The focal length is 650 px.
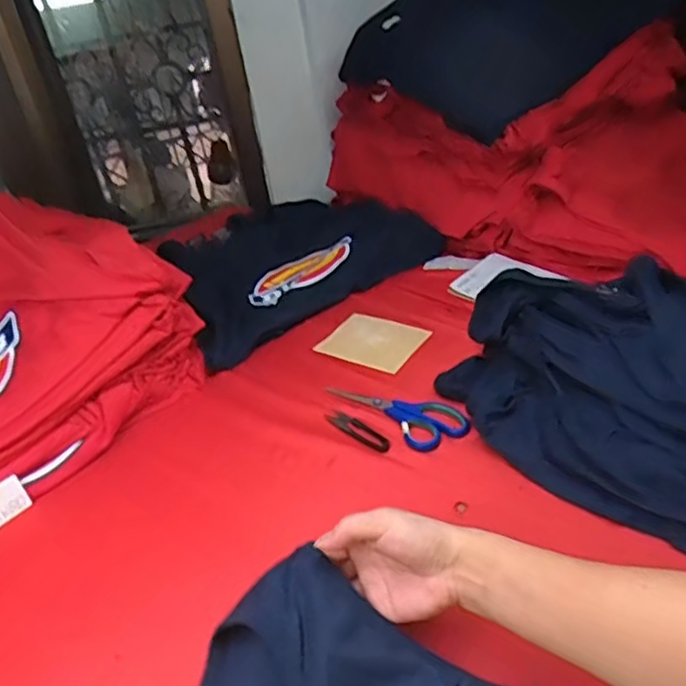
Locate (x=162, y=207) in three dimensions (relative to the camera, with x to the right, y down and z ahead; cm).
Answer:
(-47.2, -35.4, 171.0)

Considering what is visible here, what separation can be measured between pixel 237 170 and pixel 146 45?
330 millimetres

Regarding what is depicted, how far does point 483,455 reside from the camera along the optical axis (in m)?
0.674

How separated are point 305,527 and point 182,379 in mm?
288

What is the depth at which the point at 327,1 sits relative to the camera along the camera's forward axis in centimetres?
126.5

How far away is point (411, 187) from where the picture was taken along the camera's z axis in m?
1.125

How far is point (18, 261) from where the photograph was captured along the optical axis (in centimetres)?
79.6

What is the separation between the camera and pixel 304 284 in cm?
102.9

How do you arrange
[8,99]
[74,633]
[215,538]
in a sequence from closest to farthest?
[74,633]
[215,538]
[8,99]

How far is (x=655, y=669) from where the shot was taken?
1.247ft

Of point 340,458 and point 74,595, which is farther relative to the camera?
point 340,458

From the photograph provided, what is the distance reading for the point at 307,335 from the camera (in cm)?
93.8

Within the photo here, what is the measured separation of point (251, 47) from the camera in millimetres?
1313

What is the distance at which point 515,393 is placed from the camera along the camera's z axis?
689 millimetres

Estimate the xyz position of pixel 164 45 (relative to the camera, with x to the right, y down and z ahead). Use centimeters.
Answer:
(-40.8, -68.1, 149.8)

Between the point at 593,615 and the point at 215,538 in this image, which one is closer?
the point at 593,615

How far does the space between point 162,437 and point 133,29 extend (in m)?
1.060

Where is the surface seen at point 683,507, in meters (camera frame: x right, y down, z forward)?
(0.291, 0.141, 0.557)

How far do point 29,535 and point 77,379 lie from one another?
169mm

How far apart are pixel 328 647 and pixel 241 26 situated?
1.202 meters

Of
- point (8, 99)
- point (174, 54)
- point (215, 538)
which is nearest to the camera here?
point (215, 538)

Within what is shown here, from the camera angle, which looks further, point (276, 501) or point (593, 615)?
point (276, 501)

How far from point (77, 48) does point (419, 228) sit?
91.2 cm
